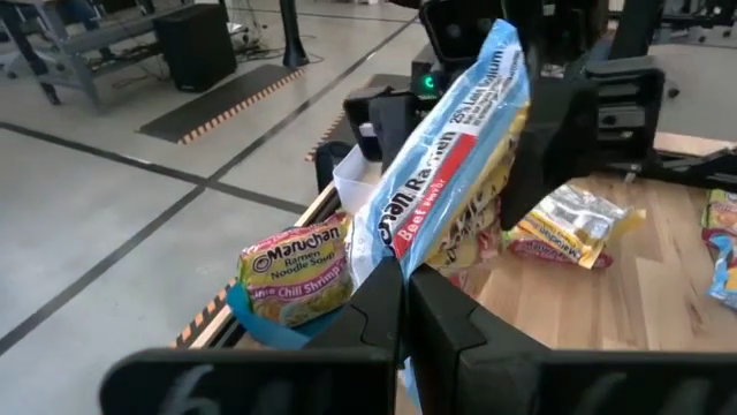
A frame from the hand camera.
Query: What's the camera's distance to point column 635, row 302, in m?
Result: 0.43
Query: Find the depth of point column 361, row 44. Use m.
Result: 4.24
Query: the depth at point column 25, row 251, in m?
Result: 1.76
